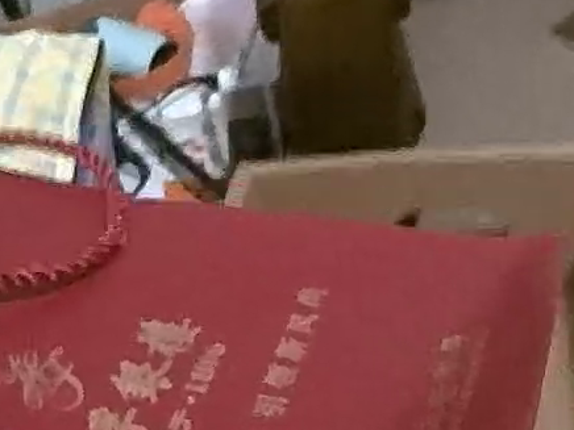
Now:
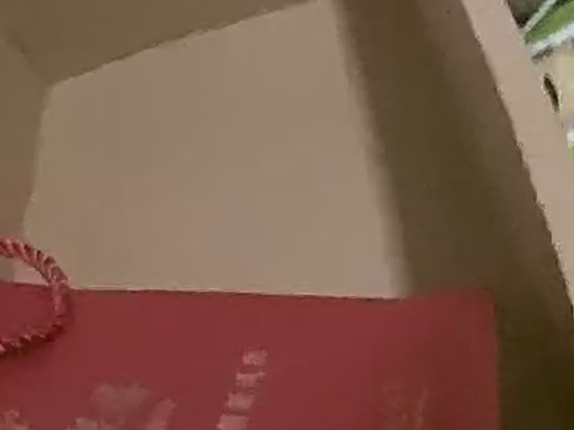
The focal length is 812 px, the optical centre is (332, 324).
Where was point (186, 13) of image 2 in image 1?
hidden
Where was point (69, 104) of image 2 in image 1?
hidden
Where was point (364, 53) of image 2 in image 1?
out of view
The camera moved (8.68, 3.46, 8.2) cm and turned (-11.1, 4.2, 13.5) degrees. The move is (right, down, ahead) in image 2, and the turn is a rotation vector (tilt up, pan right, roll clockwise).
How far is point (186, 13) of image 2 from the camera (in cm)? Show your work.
Match in image 1: hidden, so can't triangulate
Estimated depth ≈ 42.2 cm
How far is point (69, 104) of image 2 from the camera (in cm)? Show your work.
Match in image 1: hidden, so can't triangulate
Estimated depth ≈ 42.9 cm
